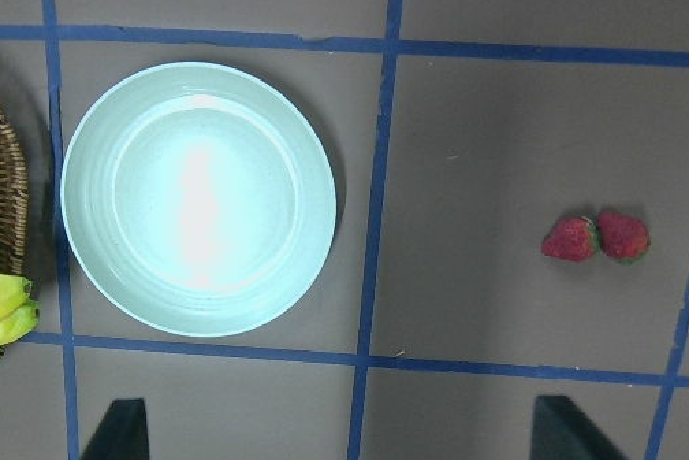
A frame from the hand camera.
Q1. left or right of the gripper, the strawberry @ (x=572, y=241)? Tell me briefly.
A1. From what I can see, right.

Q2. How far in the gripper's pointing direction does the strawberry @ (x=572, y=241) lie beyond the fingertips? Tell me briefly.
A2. About 0.294 m, forward only.

